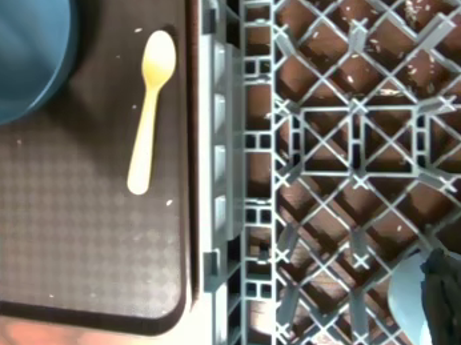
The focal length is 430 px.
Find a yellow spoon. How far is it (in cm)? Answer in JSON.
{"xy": [159, 56], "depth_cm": 41.9}
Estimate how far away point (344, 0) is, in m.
0.376
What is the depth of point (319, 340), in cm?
38.3
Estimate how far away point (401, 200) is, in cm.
36.3
